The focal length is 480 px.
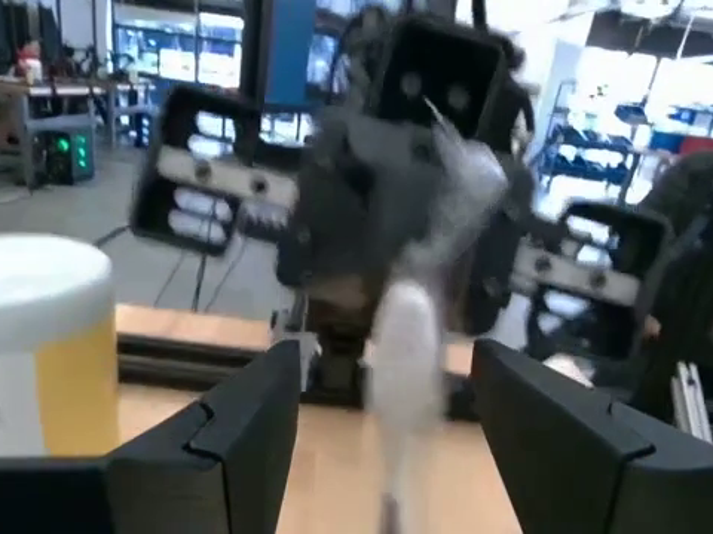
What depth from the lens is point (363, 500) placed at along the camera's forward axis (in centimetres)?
41.2

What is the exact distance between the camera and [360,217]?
150 millimetres

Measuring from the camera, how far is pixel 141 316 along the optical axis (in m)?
0.629

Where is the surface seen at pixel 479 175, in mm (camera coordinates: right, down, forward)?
(25, -19, 99)

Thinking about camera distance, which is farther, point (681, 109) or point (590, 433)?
point (681, 109)

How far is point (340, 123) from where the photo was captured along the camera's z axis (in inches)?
6.02

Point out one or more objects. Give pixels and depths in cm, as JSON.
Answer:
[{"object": "wrapped brush", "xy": [403, 334], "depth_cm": 9.3}]

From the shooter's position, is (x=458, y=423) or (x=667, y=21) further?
(x=667, y=21)

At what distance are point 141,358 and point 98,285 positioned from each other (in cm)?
29.6

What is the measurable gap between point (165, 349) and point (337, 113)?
1.556 ft

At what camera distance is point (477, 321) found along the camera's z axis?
0.515 feet

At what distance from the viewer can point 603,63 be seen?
450.3cm

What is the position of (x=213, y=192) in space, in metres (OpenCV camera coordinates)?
(-0.052, -0.027, 0.172)

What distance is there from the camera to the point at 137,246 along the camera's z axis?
3.022 meters

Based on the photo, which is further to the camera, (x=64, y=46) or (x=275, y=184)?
(x=64, y=46)

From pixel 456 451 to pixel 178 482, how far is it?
1.602ft

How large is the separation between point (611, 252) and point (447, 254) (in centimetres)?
9.7

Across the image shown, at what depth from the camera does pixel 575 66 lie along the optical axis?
15.018ft
